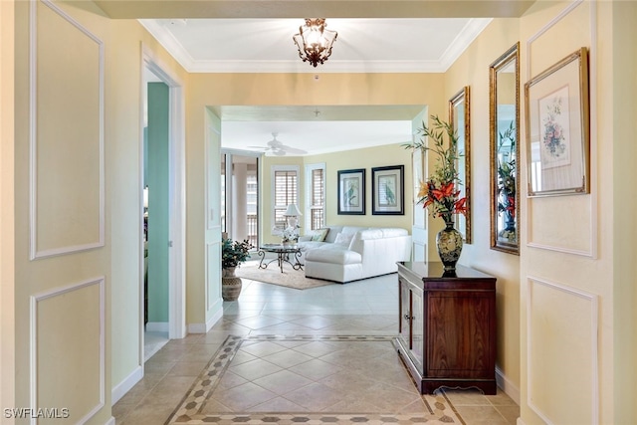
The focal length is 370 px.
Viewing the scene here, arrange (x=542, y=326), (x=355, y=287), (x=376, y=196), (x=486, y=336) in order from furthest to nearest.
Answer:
(x=376, y=196), (x=355, y=287), (x=486, y=336), (x=542, y=326)

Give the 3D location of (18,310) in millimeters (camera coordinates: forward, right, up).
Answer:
(1433, -1158, -376)

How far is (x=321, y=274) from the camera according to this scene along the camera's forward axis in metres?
6.61

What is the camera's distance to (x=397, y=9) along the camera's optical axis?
1.93 meters

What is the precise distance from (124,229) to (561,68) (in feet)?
8.95

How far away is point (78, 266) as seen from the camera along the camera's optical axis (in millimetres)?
1789

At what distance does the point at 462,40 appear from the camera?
3119mm

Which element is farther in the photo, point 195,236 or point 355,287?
point 355,287

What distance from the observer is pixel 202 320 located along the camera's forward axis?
3.83 metres

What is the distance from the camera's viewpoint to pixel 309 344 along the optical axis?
3.49 m

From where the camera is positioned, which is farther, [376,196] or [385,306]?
[376,196]

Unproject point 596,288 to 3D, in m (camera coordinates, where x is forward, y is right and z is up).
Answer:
(1.49, 1.12, -0.30)

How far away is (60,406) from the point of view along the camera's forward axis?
1.66m

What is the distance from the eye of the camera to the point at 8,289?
1401mm

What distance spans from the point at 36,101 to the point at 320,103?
2.61m

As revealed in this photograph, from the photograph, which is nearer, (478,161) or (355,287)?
(478,161)

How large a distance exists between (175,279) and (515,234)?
117 inches

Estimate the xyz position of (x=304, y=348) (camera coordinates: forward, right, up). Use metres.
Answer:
(3.39, -0.13, -1.24)

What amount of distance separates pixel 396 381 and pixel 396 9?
2.44m

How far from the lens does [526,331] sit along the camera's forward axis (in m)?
2.02

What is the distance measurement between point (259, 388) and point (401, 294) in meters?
1.38

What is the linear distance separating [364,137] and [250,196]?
11.1 feet

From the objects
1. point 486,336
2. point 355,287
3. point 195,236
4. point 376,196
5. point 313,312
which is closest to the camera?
point 486,336
